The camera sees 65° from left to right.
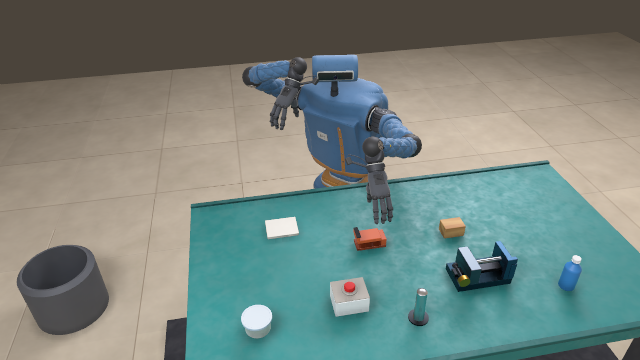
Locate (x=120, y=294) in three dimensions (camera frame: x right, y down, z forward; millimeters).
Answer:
(-1089, 625, 2721)

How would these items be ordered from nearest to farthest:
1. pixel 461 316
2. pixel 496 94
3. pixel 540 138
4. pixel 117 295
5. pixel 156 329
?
pixel 461 316 < pixel 156 329 < pixel 117 295 < pixel 540 138 < pixel 496 94

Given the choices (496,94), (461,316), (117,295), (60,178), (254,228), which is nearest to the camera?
(461,316)

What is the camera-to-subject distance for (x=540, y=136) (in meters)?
4.018

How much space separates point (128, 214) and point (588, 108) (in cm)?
389.1

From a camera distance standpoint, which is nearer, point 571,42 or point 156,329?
point 156,329

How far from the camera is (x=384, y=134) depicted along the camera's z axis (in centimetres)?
217.3

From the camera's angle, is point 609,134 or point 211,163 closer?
point 211,163

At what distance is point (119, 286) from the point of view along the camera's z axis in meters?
2.768

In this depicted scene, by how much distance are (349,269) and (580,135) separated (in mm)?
3100

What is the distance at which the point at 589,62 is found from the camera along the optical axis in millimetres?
5229

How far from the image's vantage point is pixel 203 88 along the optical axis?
4847 mm

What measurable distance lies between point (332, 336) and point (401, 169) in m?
2.283

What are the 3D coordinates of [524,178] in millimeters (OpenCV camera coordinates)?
(894, -7, 2179)

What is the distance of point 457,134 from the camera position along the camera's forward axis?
406.3cm

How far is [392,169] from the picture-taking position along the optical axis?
3.665 metres

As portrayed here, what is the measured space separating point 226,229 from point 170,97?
3.110 meters

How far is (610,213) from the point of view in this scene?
322.0 cm

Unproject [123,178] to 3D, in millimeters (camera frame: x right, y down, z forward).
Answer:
(-1427, -11, 3621)

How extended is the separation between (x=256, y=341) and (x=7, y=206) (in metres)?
2.693

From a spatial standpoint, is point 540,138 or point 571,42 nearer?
point 540,138

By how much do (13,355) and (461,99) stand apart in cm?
386.4

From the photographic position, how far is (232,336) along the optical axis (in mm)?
1526
